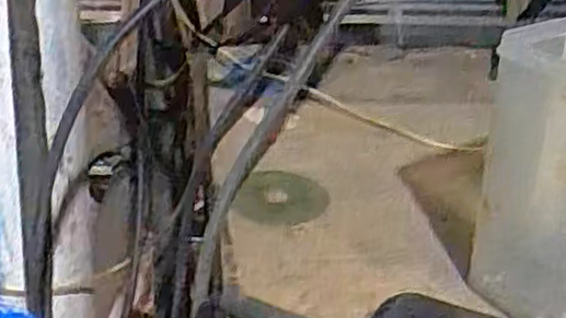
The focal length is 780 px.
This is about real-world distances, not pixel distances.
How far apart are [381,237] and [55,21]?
42.2cm

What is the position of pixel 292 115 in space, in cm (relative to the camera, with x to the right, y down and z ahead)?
(0.8, -3.7, 65.8)

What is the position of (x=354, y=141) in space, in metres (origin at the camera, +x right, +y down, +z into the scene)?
(0.058, -0.014, 0.630)

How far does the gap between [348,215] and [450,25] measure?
0.345 metres

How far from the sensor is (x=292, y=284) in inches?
18.09

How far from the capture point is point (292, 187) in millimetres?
551

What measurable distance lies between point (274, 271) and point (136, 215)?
2.176 feet

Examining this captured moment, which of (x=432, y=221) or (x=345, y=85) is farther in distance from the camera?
(x=345, y=85)

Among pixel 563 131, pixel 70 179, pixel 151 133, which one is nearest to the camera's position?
pixel 563 131

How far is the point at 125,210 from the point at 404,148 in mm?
575

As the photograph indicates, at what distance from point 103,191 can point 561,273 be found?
788 millimetres

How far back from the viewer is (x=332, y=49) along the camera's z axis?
811 millimetres

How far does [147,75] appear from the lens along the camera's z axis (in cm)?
89.6

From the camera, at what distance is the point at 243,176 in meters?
0.545

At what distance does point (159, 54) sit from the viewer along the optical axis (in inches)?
33.61

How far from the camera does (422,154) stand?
0.611 meters

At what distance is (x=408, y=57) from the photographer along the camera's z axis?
806mm

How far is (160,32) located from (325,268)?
1.403 ft

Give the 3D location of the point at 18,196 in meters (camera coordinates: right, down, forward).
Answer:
(-0.259, 0.036, 0.764)

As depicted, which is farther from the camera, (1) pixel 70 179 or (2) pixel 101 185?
(2) pixel 101 185

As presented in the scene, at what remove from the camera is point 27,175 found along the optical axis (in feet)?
2.491

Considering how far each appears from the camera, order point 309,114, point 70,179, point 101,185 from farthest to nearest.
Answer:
point 101,185 > point 70,179 > point 309,114

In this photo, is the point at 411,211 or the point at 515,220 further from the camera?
the point at 411,211
